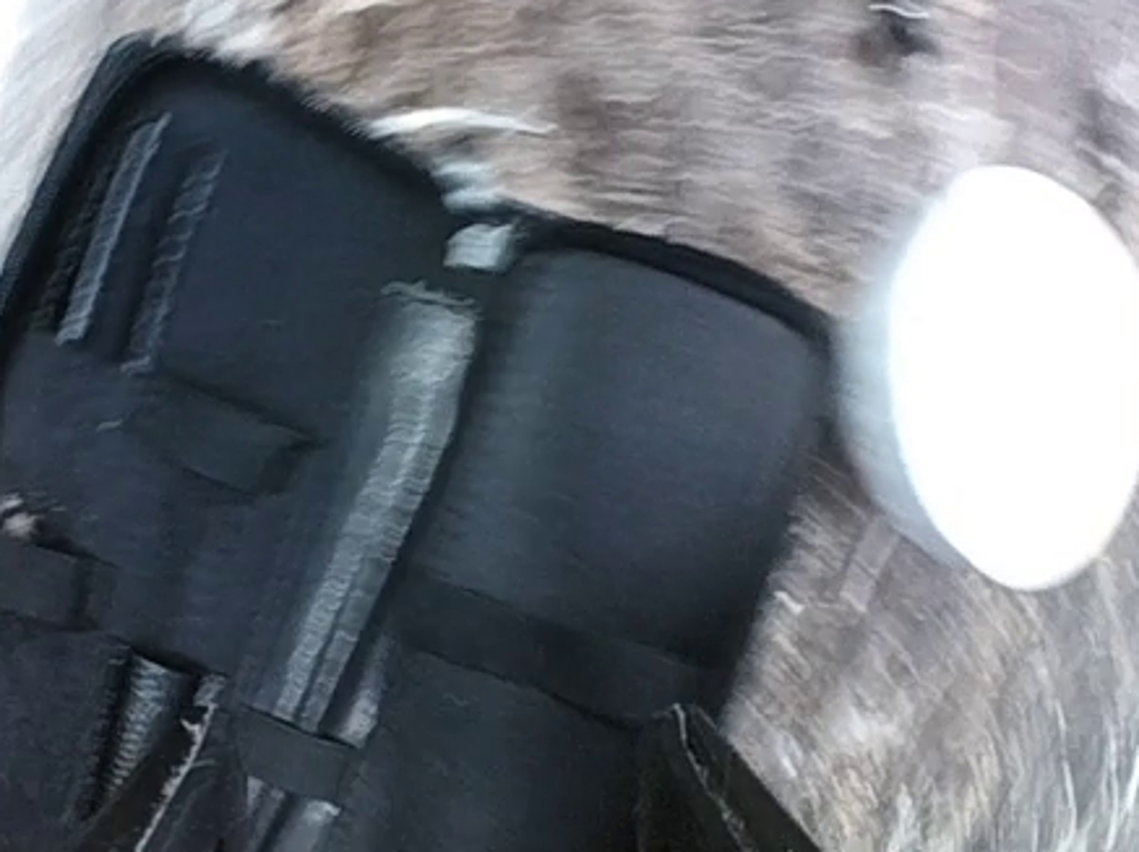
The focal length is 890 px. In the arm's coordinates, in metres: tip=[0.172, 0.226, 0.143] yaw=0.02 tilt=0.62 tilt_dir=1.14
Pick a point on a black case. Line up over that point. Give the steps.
Black case: pixel (327, 446)
Where the gripper would land: (297, 562)
Offset right in the image ≈ 0.008 m
Offset up in the image ≈ 0.029 m
Image right, in the arm's axes = (cos(yaw), sin(yaw)) = (cos(0.02), sin(0.02)) = (1.000, 0.020)
Image up, in the arm's axes = (-sin(yaw), cos(yaw)) = (-0.020, 1.000)
Move = offset right × image right + offset up × image up = 0.008 × (1.000, 0.020) + 0.029 × (-0.020, 1.000) = (0.007, 0.029) m
New position = tip + move = (0.172, 0.226) + (0.007, 0.029) = (0.179, 0.255) m
Length of the move = √(0.007² + 0.029²) = 0.030 m
Already lined up (within 0.02 m)? 0.030 ≥ 0.02, so no
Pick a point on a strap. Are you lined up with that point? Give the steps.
Strap: pixel (624, 681)
Where the gripper would land: (297, 562)
Offset right in the image ≈ 0.077 m
Offset up in the image ≈ -0.033 m
Image right, in the arm's axes = (cos(yaw), sin(yaw)) = (cos(0.02), sin(0.02)) = (1.000, 0.020)
Image up, in the arm's axes = (-sin(yaw), cos(yaw)) = (-0.020, 1.000)
Move = offset right × image right + offset up × image up = 0.077 × (1.000, 0.020) + (-0.033) × (-0.020, 1.000) = (0.078, -0.031) m
New position = tip + move = (0.172, 0.226) + (0.078, -0.031) = (0.250, 0.195) m
Length of the move = √(0.078² + (-0.031)²) = 0.084 m
Lined up (within 0.02 m)? 0.084 ≥ 0.02, so no
